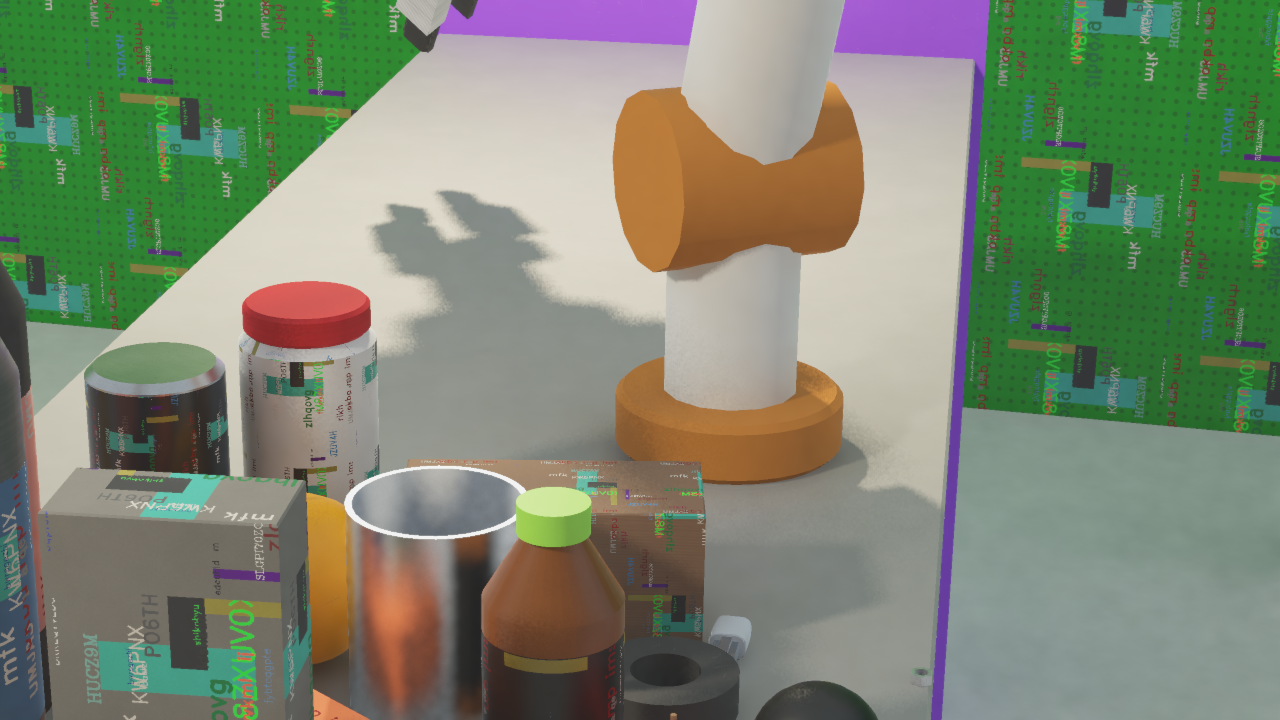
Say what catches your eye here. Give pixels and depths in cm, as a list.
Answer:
- nut [921,676]: 110.2 cm

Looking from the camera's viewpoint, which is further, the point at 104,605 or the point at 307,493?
the point at 307,493

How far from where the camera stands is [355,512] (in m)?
1.05

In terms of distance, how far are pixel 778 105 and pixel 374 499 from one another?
0.34 m

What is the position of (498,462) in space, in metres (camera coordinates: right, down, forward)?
(-0.069, 0.050, 1.162)

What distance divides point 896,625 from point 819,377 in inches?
9.95

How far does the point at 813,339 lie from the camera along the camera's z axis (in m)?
1.55

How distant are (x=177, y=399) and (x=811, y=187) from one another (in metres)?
0.37

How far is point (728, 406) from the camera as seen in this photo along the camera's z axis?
1332 mm

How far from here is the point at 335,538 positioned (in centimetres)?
108.4

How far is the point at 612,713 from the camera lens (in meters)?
0.97

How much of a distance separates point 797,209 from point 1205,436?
2.35m

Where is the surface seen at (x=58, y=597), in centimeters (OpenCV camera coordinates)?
(-20.7, 8.5, 85.5)

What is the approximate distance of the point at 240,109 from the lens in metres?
3.70

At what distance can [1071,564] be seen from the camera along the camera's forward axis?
3.09 metres

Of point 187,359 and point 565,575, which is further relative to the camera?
point 187,359

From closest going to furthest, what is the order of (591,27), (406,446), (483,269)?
(406,446) < (483,269) < (591,27)

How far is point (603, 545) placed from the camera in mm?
1112
